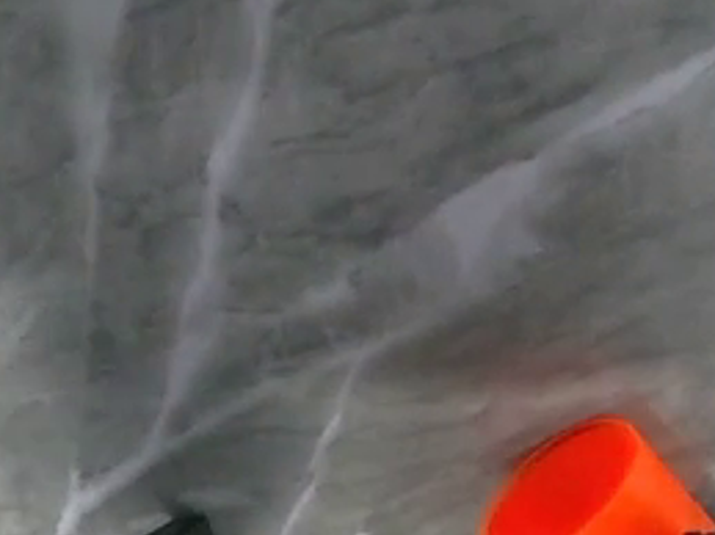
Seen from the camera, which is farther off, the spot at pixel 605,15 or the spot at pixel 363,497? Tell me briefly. The spot at pixel 363,497, I'd say.
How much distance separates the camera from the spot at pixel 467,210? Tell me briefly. About 114 millimeters.
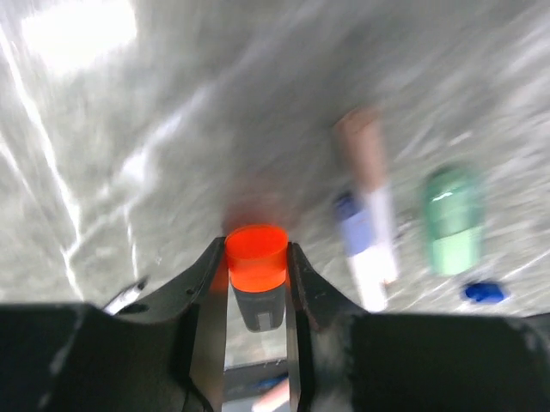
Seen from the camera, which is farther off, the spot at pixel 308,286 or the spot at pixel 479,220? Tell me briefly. The spot at pixel 479,220, I'd say.
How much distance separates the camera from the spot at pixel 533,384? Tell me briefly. About 29 millimeters.
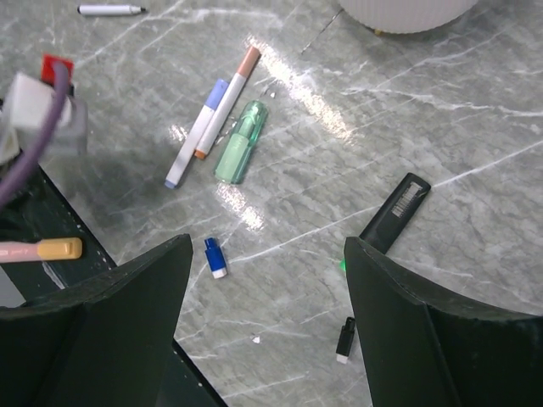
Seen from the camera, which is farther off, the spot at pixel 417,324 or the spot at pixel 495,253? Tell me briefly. The spot at pixel 495,253, I'd say.
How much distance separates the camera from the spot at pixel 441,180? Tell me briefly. About 293 millimeters.
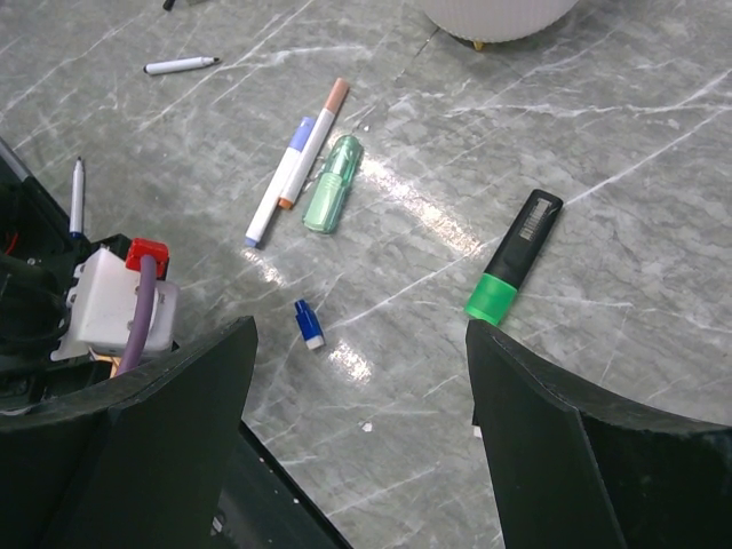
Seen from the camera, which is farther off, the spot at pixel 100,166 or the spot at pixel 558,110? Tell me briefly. The spot at pixel 100,166, I'd say.
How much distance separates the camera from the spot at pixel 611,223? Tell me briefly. About 319 millimeters.
